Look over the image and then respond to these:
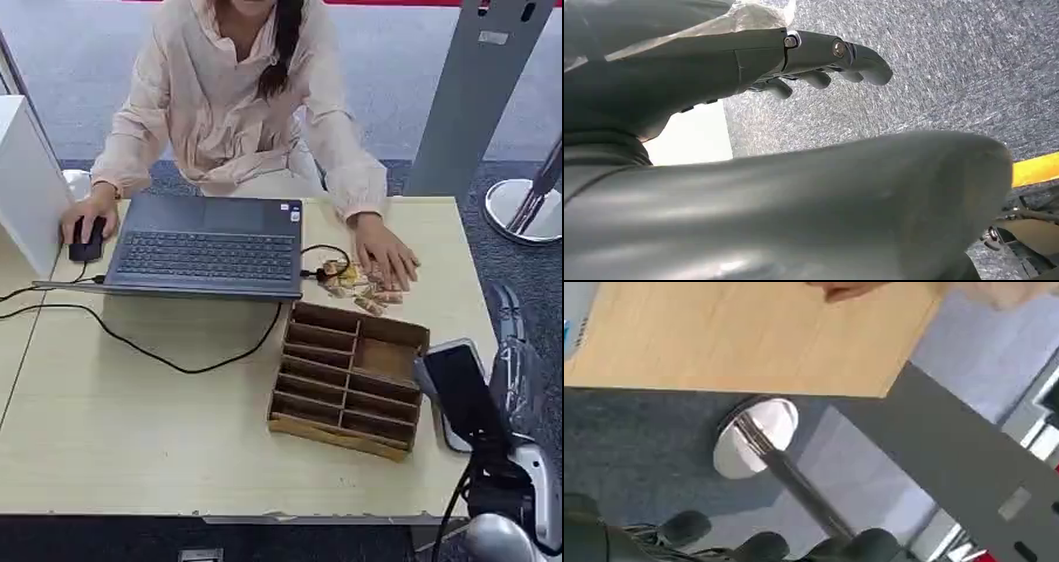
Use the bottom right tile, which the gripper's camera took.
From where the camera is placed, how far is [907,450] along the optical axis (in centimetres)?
113.9

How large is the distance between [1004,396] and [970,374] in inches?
24.07

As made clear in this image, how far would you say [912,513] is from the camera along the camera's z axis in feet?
10.779

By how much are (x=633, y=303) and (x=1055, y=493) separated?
0.865 meters

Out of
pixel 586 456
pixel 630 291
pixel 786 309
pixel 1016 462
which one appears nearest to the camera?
pixel 630 291

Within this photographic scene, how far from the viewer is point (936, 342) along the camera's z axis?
2.160 m

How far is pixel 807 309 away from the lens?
45.7 centimetres

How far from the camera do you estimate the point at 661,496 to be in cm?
164.3

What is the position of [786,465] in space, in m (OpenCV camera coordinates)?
(-0.085, 0.138, 1.607)

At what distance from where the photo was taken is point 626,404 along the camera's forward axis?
4.336 feet

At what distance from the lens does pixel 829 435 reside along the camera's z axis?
2086mm

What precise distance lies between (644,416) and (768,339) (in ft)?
3.418

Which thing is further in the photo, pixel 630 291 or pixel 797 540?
pixel 797 540

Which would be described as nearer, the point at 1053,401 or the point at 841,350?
the point at 841,350

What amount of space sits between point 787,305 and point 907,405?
0.778m

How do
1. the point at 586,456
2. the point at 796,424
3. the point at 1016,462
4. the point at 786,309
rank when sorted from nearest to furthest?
the point at 786,309
the point at 1016,462
the point at 586,456
the point at 796,424

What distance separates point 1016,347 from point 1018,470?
6.230ft

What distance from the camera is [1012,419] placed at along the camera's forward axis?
329.5 cm

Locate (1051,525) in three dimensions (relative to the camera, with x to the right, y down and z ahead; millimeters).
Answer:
(426, 184, 944)

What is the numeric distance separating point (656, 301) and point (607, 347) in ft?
0.155

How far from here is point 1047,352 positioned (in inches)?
119.56

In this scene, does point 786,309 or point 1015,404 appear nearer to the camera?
point 786,309

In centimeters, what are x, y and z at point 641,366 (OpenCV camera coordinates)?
(-13.0, -4.2, 37.4)
